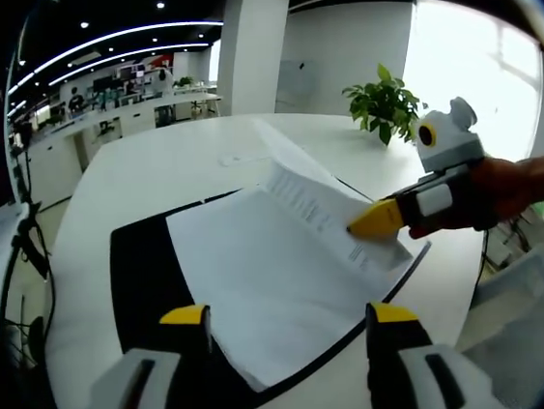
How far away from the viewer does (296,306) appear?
7.84 inches

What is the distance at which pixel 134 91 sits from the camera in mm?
3004

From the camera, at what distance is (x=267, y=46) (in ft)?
7.320

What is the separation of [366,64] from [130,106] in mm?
3120

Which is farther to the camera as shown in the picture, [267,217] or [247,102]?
[247,102]

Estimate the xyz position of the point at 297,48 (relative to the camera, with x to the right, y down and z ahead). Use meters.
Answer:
(0.363, -2.672, 2.720)

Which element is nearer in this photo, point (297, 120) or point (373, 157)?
point (373, 157)

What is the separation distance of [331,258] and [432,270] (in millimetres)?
186

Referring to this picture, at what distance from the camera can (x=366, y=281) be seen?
0.734 ft

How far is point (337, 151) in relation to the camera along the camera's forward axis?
64.6 centimetres

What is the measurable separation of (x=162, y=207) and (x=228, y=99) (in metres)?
2.691

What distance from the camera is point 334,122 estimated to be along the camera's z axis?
112.6 centimetres

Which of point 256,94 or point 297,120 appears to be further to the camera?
point 256,94

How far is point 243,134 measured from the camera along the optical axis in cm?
71.6

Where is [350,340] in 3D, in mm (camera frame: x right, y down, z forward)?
(81, 144, 169)

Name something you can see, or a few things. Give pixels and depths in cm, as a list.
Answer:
- potted plant (386, 102): 69.9 cm

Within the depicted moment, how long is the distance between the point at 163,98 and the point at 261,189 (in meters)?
2.851

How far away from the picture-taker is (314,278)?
0.230 metres
